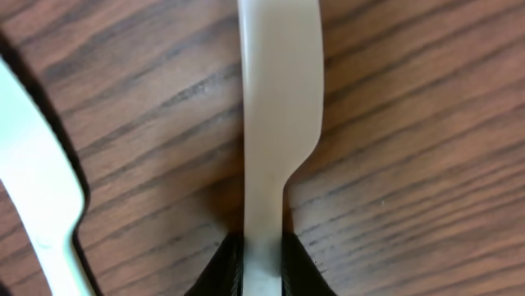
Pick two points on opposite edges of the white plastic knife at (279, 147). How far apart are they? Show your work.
Real size ≈ 2.1 cm
Opposite edges: (245, 148), (314, 147)
Apparent size = √((314 − 245)² + (148 − 147)²) = 69 px
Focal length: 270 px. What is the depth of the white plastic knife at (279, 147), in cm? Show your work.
Depth = focal length × real size ÷ apparent size = 270 × 2.1 ÷ 69 = 8.2 cm
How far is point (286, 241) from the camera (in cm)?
8.4
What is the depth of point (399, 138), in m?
0.081
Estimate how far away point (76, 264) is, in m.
0.095
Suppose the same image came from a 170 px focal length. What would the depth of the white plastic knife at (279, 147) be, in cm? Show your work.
Depth = focal length × real size ÷ apparent size = 170 × 2.1 ÷ 69 = 5.2 cm
